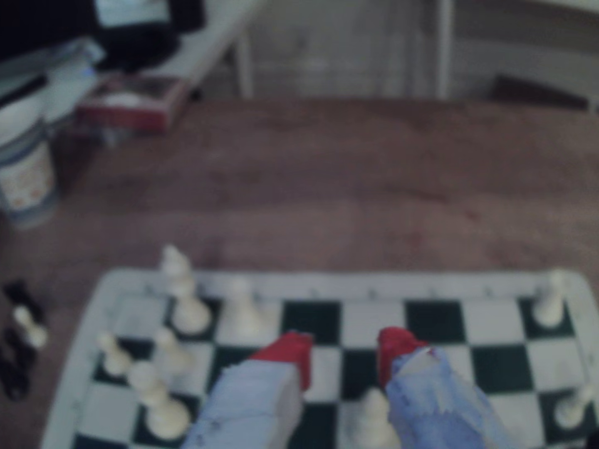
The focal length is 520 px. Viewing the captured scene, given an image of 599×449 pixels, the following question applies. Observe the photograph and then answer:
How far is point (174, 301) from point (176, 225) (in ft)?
0.26

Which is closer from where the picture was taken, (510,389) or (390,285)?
(510,389)

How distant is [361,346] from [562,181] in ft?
0.83

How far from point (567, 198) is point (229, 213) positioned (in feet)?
0.91

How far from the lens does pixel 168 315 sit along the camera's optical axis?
309 mm

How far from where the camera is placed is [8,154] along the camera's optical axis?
1.095ft

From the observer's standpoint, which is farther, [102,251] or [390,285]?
[102,251]

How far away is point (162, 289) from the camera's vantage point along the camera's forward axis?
1.068 feet

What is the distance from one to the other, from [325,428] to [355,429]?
0.64 inches

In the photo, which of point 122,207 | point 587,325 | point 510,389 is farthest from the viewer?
point 122,207

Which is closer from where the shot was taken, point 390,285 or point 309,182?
point 390,285

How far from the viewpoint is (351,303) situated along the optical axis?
310 mm

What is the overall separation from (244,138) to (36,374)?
29.1 cm

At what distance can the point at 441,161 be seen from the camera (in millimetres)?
429

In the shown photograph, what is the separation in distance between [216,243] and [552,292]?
8.97 inches

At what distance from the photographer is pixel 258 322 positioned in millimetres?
292

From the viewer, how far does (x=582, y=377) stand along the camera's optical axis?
0.25 m

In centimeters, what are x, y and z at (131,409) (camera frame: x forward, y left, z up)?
(25.4, 9.5, -10.2)

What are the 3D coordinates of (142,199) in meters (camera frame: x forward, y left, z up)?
(0.407, 0.130, 0.021)

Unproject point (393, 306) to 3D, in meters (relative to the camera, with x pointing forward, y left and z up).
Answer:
(0.306, -0.057, -0.050)

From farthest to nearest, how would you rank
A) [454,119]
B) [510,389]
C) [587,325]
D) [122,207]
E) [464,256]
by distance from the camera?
[454,119]
[122,207]
[464,256]
[587,325]
[510,389]

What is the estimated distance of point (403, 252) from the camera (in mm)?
345

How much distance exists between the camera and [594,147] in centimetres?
45.0
